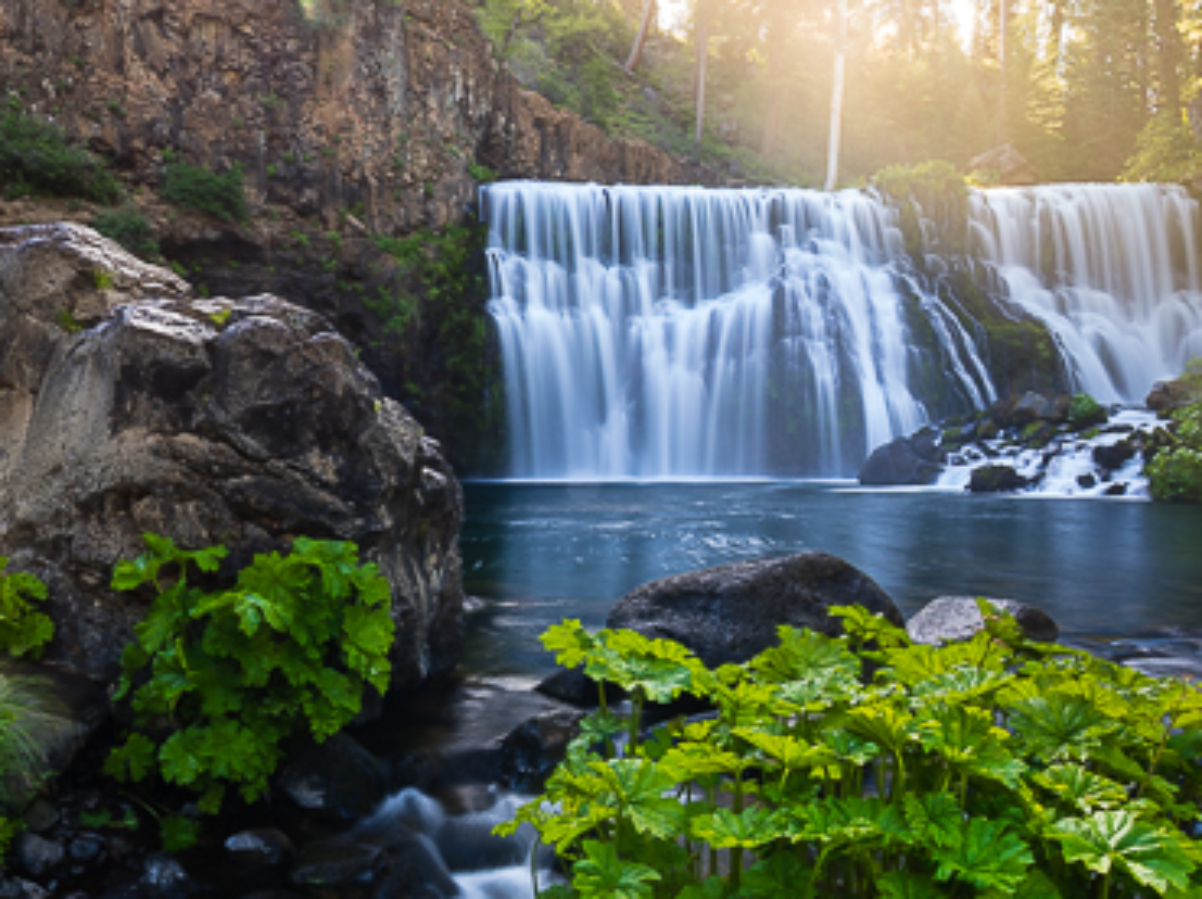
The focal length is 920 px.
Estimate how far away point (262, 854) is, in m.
4.02
